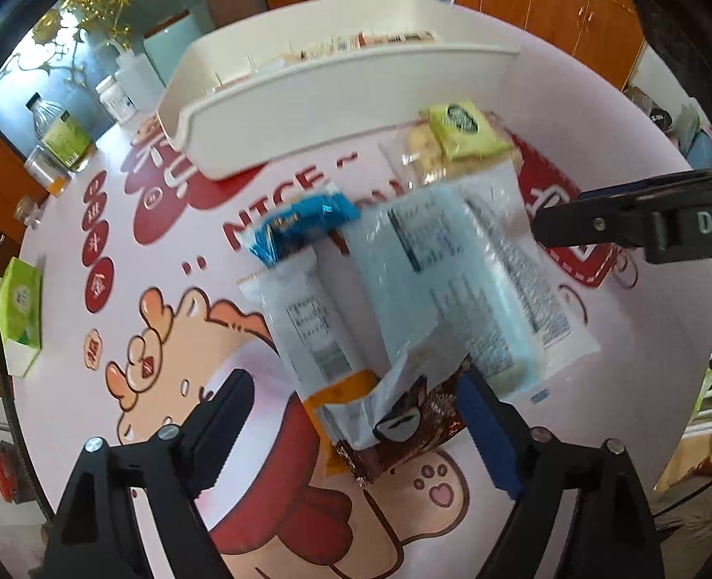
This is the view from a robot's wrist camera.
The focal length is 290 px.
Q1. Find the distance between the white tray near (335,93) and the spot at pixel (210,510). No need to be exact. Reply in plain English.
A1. approx 31 centimeters

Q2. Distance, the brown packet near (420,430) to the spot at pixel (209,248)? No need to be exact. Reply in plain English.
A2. I'd say 19 centimeters.

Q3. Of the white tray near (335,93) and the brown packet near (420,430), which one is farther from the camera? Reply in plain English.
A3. My answer is the white tray.

